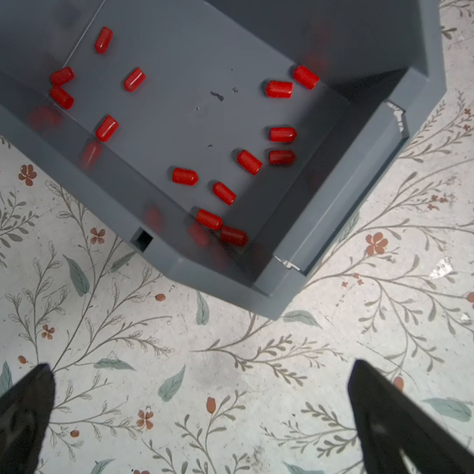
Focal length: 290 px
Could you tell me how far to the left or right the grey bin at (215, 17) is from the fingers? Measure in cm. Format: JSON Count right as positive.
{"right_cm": 1.4}
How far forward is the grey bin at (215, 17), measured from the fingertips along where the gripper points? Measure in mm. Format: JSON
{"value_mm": 199}
